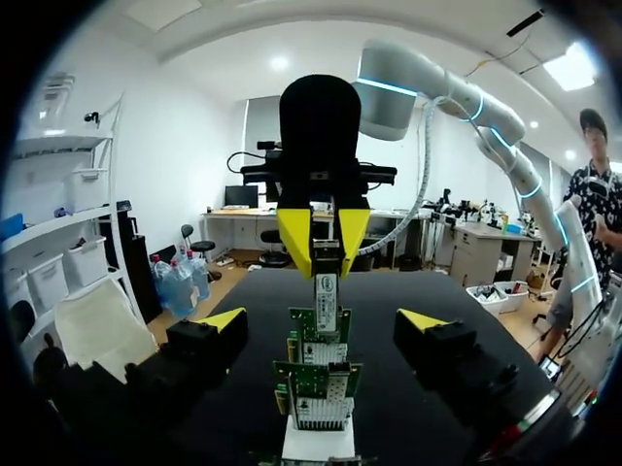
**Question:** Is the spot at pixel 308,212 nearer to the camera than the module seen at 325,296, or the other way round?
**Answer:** The module seen at 325,296 is the nearer one.

